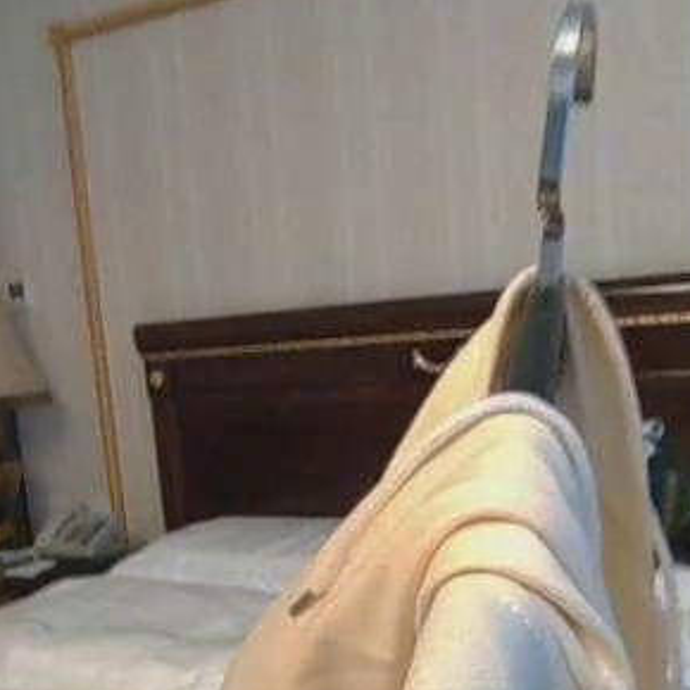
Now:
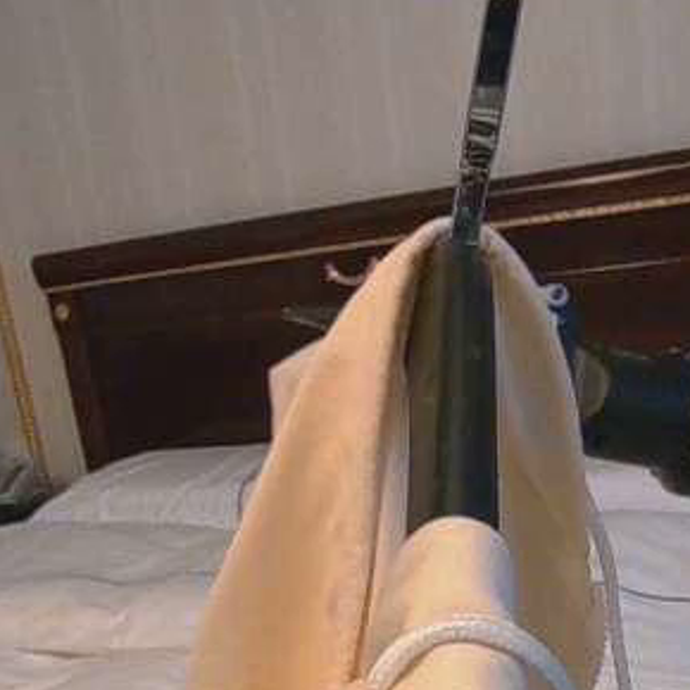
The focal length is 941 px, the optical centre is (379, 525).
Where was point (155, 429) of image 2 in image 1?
[235, 496]
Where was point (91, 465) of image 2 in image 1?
[169, 525]
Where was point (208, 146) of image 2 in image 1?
[310, 234]
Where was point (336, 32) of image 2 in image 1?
[440, 136]
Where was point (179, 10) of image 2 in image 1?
[295, 109]
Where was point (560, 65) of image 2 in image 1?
[653, 178]
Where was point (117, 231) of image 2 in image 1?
[217, 307]
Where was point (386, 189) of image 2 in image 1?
[477, 284]
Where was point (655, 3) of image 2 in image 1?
out of view
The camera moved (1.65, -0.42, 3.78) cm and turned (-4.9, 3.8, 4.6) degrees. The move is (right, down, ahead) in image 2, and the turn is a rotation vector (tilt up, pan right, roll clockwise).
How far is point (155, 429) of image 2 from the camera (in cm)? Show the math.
Same point in image 1: (235, 496)
Lens distortion: small
Without the rotation = (235, 496) rotated by (4.9, -3.8, -4.6) degrees = (164, 429)
Shift in x = 164 - 155 = 9 px, too small to triangulate
Estimated depth ≈ 243.3 cm
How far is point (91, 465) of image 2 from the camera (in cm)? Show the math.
Same point in image 1: (169, 525)
Lens distortion: small
Without the rotation = (169, 525) rotated by (4.9, -3.8, -4.6) degrees = (99, 463)
Shift in x = 99 - 91 = 8 px, too small to triangulate
Estimated depth ≈ 251.0 cm
